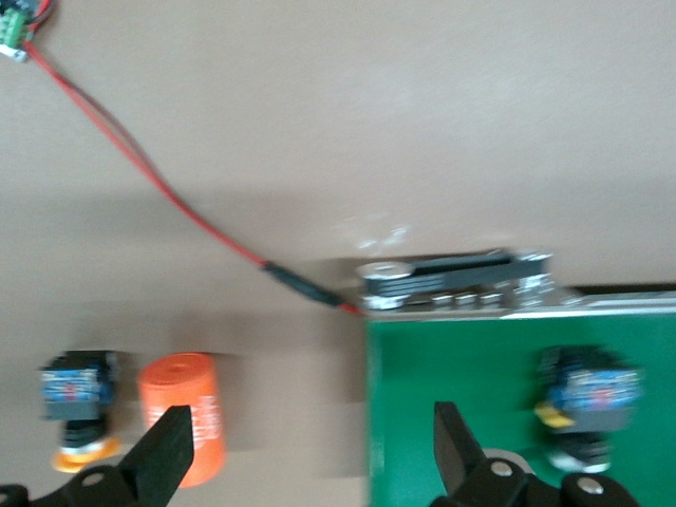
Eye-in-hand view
> Checking: how far is the surface at <307, 232> from the surface at <530, 446>?
7.9 in
> From the camera, how far is the surface at <530, 446>?
10.2 in
> What's the depth of the surface at <27, 114> in this frame?
10.0 in
